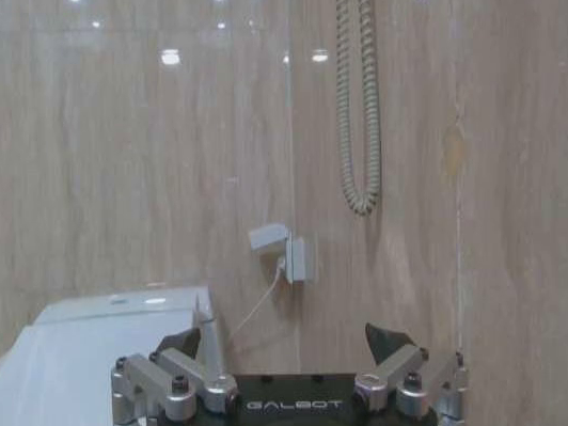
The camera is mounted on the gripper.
- distance camera to the spot at pixel (26, 136): 87.2 centimeters
- the spot at pixel (57, 113) range from camera: 88.4 centimeters
- camera depth of the spot at pixel (289, 358): 96.4 centimeters
- camera depth of the spot at pixel (184, 5): 94.6 centimeters
- camera range to the spot at pixel (272, 20): 97.7 centimeters
- viewer distance to the spot at pixel (253, 120): 95.8 centimeters
- distance camera to the spot at pixel (255, 133): 95.8 centimeters
